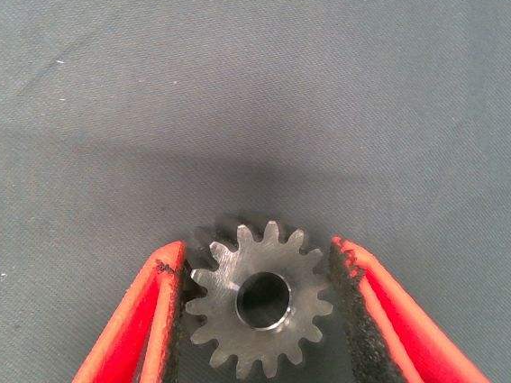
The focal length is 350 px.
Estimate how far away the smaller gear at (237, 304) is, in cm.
9.0
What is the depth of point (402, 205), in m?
0.137
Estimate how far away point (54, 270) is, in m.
0.110
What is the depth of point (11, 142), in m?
0.108
